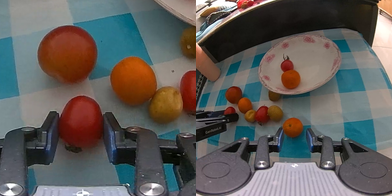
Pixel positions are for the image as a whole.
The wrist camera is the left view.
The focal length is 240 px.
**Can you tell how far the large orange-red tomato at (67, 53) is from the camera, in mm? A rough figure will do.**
163

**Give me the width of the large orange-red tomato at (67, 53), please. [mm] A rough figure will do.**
42

